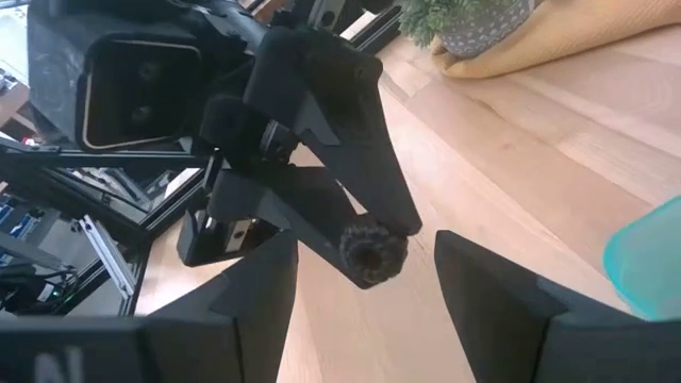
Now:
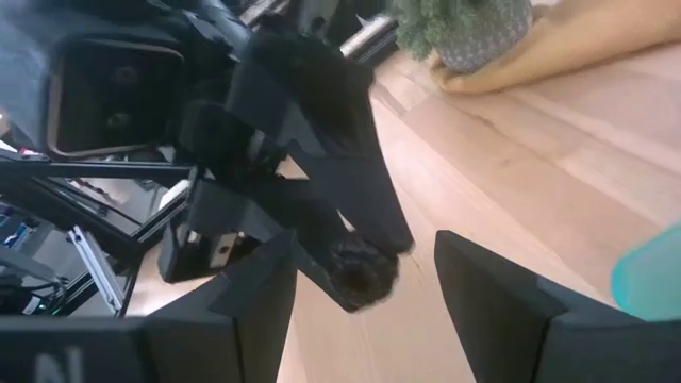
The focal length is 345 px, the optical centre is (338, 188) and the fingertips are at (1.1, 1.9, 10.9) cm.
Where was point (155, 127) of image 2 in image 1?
[176, 119]
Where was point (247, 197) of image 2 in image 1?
[264, 185]
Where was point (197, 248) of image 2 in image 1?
[212, 234]
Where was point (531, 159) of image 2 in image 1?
[531, 142]
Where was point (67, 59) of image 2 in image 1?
[97, 58]
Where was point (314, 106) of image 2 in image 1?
[328, 99]
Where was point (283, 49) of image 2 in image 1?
[297, 44]
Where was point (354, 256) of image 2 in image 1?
[366, 236]
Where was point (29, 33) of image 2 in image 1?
[64, 35]
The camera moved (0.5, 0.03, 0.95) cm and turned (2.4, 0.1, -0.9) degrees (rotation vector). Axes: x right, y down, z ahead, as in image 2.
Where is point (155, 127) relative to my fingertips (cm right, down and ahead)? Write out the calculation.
In image 1: (176, 119)
Lens distortion: small
With the camera's turn undone = (176, 119) rotated by (-2.4, -0.1, 0.9) degrees = (177, 131)
Disparity in x = 177 - 155 = 22 px
Pixels from centre = 177 - 338 = -161 px
Depth = (focal length * move right - pixels from centre * move ahead) / disparity = (345 * 0.5 - (-161) * 0.95) / 22 = (172.5 - (-152.95)) / 22 = 325.45 / 22 = 14.8 cm
Right of the camera = (x - centre x) * depth / focal length = (155 - 338) * 14.8 / 345 = -7.9 cm
Down from the camera = (y - centre y) * depth / focal length = (127 - 188) * 14.8 / 345 = -2.6 cm
Offset = (right, down, depth) - fingertips = (-7.9, -2.6, 14.8) - (1.1, 1.9, 10.9) = (-9.0, -4.5, 3.9) cm
Between the fingers? no
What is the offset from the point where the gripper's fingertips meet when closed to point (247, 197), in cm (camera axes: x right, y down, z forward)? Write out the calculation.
In image 1: (264, 185)
Lens distortion: small
With the camera's turn undone = (264, 185) rotated by (-2.4, -0.1, 0.9) degrees = (263, 198)
Disparity in x = 263 - 247 = 16 px
Pixels from centre = 263 - 338 = -75 px
Depth = (focal length * move right - pixels from centre * move ahead) / disparity = (345 * 0.5 - (-75) * 0.95) / 16 = (172.5 - (-71.25)) / 16 = 243.75 / 16 = 15.2 cm
Right of the camera = (x - centre x) * depth / focal length = (247 - 338) * 15.2 / 345 = -4.0 cm
Down from the camera = (y - centre y) * depth / focal length = (197 - 188) * 15.2 / 345 = 0.4 cm
Offset = (right, down, depth) - fingertips = (-4.0, 0.4, 15.2) - (1.1, 1.9, 10.9) = (-5.1, -1.5, 4.3) cm
Between the fingers? no
